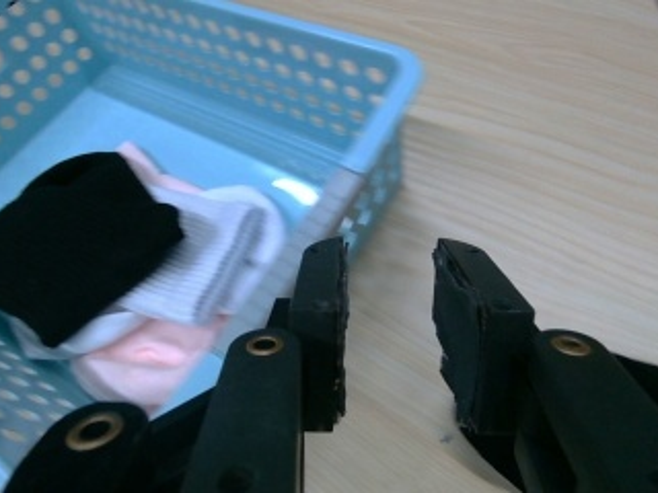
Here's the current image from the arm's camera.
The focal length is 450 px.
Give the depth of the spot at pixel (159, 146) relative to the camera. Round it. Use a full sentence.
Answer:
The distance from the camera to the spot at pixel (159, 146) is 31 centimetres.
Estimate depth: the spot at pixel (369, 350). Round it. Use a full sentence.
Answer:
The spot at pixel (369, 350) appears at a camera distance of 22 centimetres.
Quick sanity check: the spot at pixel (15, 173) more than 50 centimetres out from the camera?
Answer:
No
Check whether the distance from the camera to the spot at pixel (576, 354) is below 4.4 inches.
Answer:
Yes
